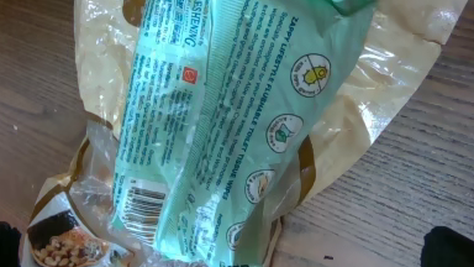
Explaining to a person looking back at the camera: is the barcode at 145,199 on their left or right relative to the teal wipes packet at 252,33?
right
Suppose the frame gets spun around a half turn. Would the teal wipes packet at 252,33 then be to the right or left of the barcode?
left
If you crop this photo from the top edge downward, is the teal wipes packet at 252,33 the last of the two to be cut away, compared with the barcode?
no
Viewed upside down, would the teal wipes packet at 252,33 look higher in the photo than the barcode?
no
